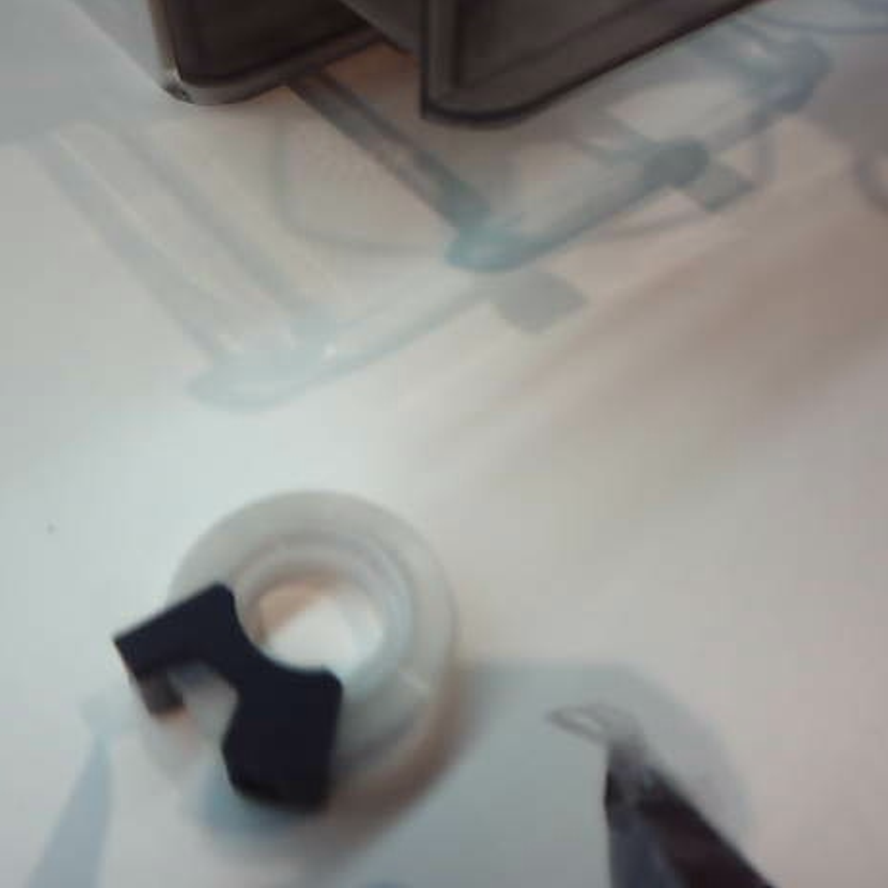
The blue-black clip cutter at <281, 731> lies ahead of the gripper tips, along the gripper axis, by 2.9 cm.
